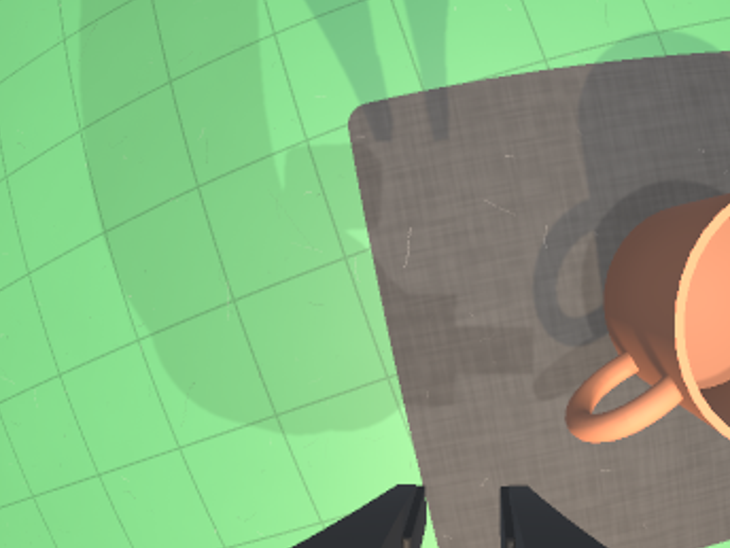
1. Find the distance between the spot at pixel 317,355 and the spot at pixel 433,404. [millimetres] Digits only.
56
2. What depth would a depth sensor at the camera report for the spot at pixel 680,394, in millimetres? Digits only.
168
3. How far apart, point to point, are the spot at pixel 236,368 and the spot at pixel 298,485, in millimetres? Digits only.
62
